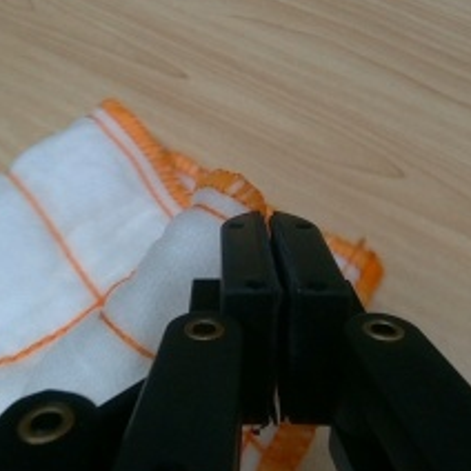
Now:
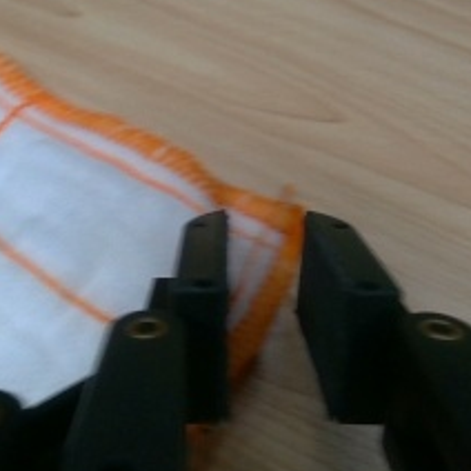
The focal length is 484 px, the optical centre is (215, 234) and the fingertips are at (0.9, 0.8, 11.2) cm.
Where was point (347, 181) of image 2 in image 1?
[408, 226]
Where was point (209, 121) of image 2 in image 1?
[295, 170]
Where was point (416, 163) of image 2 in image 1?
[466, 215]
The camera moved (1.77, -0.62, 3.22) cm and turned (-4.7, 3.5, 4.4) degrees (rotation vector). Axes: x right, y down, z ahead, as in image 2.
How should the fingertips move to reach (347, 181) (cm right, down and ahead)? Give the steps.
In image 1: (408, 226)
Lens distortion: small
With the camera's turn undone = (408, 226) rotated by (4.7, -3.5, -4.4) degrees = (373, 173)
Shift in x = 373 - 347 = 26 px
Pixels from centre = 373 - 215 = 158 px
Depth = (focal length · move right - pixels from centre · move ahead) / shift = (484 · 1.77 - 158 · 3.22) / 26 = (856.68 - 508.76) / 26 = 347.92 / 26 = 13.4 cm
Right of the camera = (x - centre x) · depth / focal length = (347 - 215) · 13.4 / 484 = 3.7 cm
Down from the camera = (y - centre y) · depth / focal length = (181 - 234) · 13.4 / 484 = -1.5 cm
Offset = (right, down, depth) - fingertips = (3.7, -1.5, 13.4) - (0.9, 0.8, 11.2) = (2.8, -2.3, 2.2) cm
Would the fingertips close on that exact spot? no
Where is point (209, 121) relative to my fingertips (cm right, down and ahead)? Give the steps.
In image 1: (295, 170)
Lens distortion: small
With the camera's turn undone = (295, 170) rotated by (4.7, -3.5, -4.4) degrees = (259, 125)
Shift in x = 259 - 209 = 50 px
Pixels from centre = 259 - 215 = 44 px
Depth = (focal length · move right - pixels from centre · move ahead) / shift = (484 · 1.77 - 44 · 3.22) / 50 = (856.68 - 141.68) / 50 = 715 / 50 = 14.3 cm
Right of the camera = (x - centre x) · depth / focal length = (209 - 215) · 14.3 / 484 = -0.2 cm
Down from the camera = (y - centre y) · depth / focal length = (121 - 234) · 14.3 / 484 = -3.3 cm
Offset = (right, down, depth) - fingertips = (-0.2, -3.3, 14.3) - (0.9, 0.8, 11.2) = (-1.1, -4.1, 3.1) cm
Would the fingertips close on that exact spot? no
